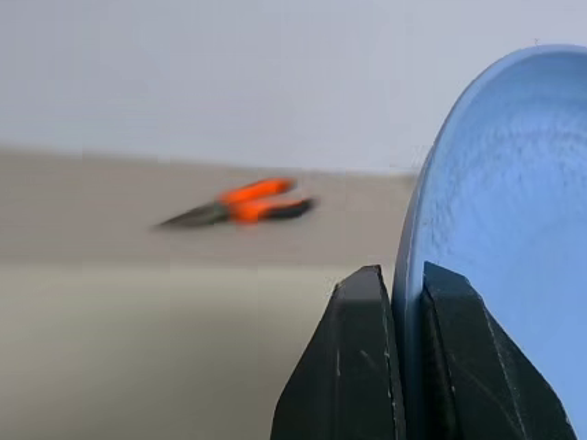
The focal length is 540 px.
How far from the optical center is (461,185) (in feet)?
0.428

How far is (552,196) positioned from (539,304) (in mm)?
34

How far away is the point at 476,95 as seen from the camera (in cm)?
13.3

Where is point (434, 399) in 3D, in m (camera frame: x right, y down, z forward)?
(0.018, 0.023, 0.067)

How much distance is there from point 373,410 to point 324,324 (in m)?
0.017

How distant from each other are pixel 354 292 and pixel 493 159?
7.8 centimetres

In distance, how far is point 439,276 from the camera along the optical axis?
0.083 meters

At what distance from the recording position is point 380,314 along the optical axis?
75 mm

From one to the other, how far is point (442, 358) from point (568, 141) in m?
0.119

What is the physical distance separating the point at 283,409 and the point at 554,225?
4.41 inches

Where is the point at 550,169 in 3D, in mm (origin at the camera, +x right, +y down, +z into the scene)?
(75, -15, 151)

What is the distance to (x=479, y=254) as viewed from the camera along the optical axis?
0.128 meters

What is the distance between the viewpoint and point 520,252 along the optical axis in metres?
0.137

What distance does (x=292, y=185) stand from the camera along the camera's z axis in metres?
0.569

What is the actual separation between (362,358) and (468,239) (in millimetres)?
70

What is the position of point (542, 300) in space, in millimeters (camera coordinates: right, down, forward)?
(65, 21, 135)

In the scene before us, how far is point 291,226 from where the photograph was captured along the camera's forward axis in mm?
498

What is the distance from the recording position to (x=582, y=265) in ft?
0.482
